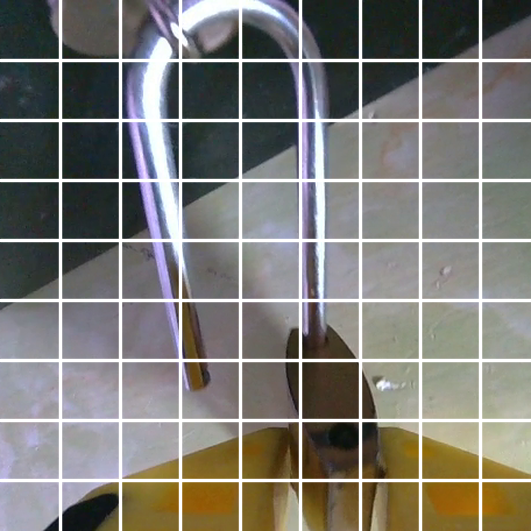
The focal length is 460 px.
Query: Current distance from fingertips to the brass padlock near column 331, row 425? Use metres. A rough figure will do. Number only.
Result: 0.03
